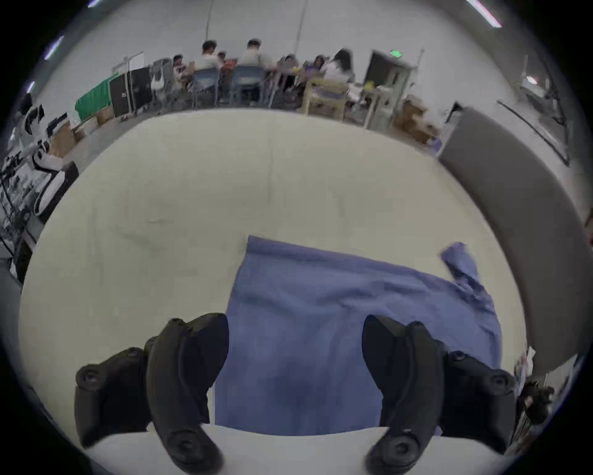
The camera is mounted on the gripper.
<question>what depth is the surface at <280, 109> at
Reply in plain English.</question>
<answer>Approximately 2471 mm.</answer>
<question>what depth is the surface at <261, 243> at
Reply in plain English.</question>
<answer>Approximately 258 mm.</answer>
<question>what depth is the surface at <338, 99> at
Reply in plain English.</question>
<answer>Approximately 1876 mm.</answer>
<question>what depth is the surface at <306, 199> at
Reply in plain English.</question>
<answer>Approximately 342 mm.</answer>
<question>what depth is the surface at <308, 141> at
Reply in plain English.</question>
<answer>Approximately 533 mm.</answer>
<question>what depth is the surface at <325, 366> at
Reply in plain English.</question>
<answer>Approximately 168 mm.</answer>
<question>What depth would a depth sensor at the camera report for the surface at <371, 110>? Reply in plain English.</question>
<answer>About 2065 mm.</answer>
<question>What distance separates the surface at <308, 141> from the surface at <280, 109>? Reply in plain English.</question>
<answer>It's about 2705 mm.</answer>
